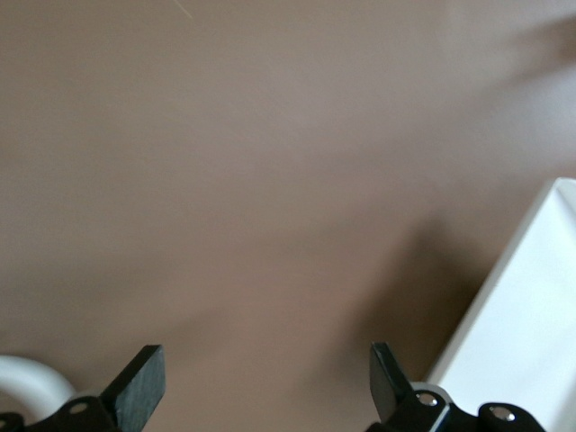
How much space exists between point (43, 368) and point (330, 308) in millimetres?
300

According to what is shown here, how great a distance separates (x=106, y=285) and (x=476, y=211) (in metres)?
0.487

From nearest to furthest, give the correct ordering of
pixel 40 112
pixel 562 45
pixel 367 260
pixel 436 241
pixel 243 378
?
pixel 40 112, pixel 243 378, pixel 367 260, pixel 436 241, pixel 562 45

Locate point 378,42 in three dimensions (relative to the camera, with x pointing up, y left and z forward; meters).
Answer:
(0.217, -0.107, 0.424)

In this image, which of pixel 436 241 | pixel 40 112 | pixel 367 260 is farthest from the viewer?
pixel 436 241

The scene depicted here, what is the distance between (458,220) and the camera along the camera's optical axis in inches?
19.52

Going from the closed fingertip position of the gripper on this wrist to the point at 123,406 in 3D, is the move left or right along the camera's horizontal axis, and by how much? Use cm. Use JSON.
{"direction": "left", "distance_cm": 4.5}

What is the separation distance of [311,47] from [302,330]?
330mm

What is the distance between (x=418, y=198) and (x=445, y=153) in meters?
0.076

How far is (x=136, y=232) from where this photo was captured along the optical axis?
1.119 ft

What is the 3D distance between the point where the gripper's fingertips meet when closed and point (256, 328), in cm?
24.2

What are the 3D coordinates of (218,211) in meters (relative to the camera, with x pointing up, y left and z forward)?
(0.008, 0.077, 0.369)

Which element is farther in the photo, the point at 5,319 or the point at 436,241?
the point at 436,241

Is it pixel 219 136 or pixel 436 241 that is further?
pixel 436 241

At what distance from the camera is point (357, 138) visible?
42.4 cm

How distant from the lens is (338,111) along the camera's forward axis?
41.2 centimetres

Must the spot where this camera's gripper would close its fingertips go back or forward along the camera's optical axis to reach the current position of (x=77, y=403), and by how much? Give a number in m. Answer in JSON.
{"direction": "back", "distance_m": 0.056}

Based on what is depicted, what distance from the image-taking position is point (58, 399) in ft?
1.059

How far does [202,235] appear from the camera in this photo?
14.40 inches

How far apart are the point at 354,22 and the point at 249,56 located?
0.457ft

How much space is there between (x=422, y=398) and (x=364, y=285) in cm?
34.6

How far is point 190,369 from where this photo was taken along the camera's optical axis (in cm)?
37.2

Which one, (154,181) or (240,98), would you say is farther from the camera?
(240,98)

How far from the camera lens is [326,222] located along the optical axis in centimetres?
41.8

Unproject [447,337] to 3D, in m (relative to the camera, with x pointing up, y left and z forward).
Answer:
(-0.171, -0.229, 0.506)

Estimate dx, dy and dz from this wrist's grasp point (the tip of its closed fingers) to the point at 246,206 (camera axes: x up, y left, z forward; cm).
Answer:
(7.7, 3.8, 21.6)

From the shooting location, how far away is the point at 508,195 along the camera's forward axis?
529mm
